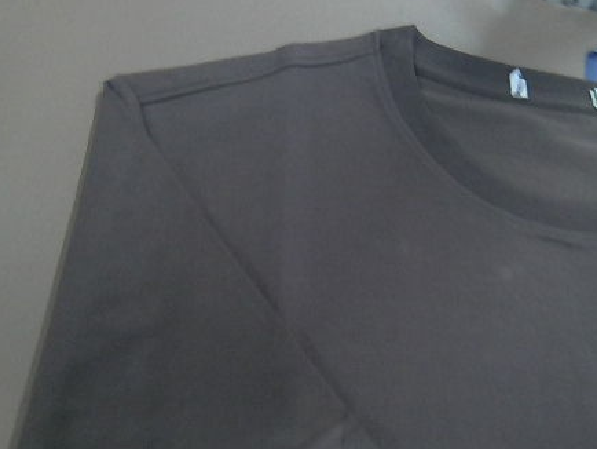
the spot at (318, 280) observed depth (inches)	11
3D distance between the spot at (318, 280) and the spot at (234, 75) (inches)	4
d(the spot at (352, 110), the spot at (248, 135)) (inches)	2
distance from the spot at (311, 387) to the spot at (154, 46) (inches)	7
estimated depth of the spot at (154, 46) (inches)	12
